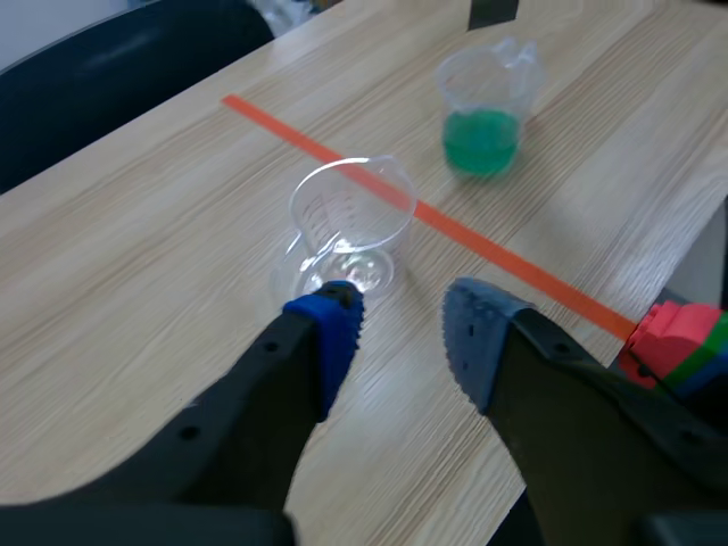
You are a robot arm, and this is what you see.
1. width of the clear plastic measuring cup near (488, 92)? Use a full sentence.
The width of the clear plastic measuring cup near (488, 92) is 8.0 centimetres.
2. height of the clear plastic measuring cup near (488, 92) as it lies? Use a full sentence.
As it sits, the clear plastic measuring cup near (488, 92) is 8.4 centimetres tall.
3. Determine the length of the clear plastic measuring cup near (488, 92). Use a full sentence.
The longest visible dimension of the clear plastic measuring cup near (488, 92) is 12.1 centimetres.
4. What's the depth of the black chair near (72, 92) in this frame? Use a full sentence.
From the viewpoint of this photo, the black chair near (72, 92) is 54.4 centimetres away.
